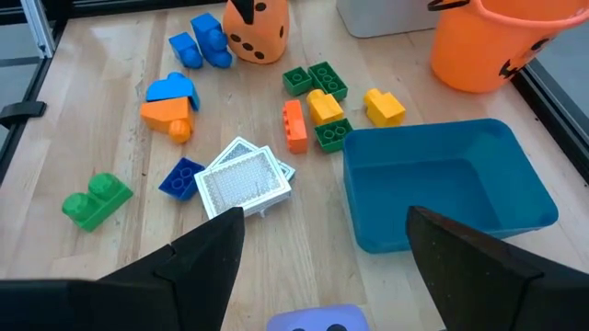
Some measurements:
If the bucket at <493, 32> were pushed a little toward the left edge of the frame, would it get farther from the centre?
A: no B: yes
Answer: A
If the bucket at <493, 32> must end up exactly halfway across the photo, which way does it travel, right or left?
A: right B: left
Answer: B
